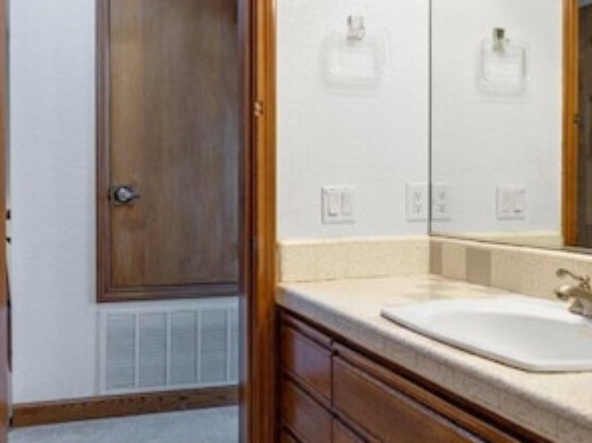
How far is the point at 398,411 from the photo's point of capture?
3.90 ft

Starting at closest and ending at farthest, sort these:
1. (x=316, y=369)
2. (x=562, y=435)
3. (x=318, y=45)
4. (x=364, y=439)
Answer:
1. (x=562, y=435)
2. (x=364, y=439)
3. (x=316, y=369)
4. (x=318, y=45)

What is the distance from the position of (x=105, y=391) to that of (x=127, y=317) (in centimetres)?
38

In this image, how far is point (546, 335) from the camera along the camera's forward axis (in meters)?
1.38

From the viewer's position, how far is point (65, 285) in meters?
2.58

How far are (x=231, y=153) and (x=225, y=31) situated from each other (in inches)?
25.4

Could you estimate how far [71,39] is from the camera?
2.51 meters

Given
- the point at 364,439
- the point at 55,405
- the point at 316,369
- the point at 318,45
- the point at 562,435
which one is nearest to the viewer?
the point at 562,435

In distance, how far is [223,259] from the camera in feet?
9.61

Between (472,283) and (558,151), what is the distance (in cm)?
47

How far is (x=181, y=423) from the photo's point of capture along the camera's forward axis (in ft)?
8.84

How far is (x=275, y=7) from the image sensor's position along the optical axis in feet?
5.77

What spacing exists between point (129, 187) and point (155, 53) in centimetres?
69

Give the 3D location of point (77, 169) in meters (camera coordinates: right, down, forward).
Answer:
(-1.07, -0.25, 2.57)

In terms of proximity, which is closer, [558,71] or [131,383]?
[558,71]

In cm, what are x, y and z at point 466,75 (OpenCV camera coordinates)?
(54, -48, 190)

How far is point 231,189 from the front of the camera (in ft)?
9.58

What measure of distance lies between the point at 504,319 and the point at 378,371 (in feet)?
1.22

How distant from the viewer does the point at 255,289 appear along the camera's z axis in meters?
1.77

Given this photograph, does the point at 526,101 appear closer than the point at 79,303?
Yes

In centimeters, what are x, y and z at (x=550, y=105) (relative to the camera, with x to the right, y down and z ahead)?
(71, -34, 169)

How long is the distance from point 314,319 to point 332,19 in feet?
3.24

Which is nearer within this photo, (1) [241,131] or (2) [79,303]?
(1) [241,131]
